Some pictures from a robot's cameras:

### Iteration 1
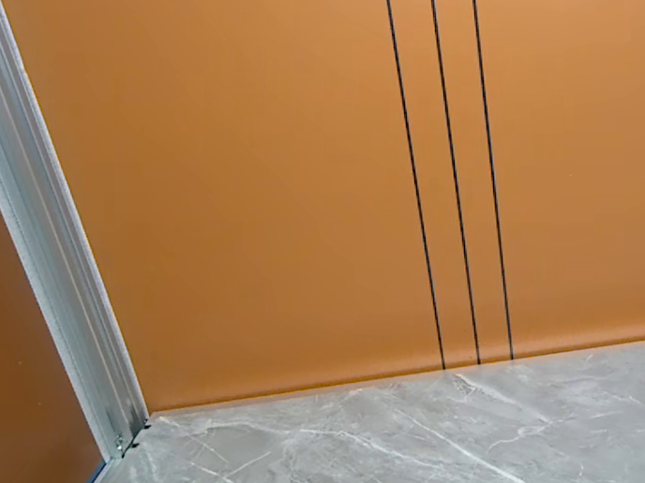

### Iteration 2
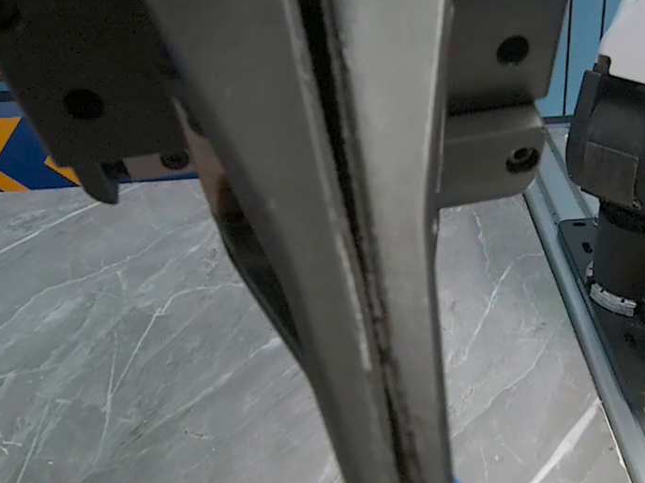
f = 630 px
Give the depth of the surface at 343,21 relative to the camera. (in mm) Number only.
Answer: 87
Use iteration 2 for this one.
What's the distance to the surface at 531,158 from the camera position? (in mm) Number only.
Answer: 141
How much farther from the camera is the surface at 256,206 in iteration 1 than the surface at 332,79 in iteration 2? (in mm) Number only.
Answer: 537
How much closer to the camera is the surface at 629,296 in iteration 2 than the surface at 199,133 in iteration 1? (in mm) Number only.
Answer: 237
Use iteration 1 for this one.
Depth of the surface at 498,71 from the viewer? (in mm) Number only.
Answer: 554
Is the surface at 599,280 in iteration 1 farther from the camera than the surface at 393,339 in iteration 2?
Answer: Yes
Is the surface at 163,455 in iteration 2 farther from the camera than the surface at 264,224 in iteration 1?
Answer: No
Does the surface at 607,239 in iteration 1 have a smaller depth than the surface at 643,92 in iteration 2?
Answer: No
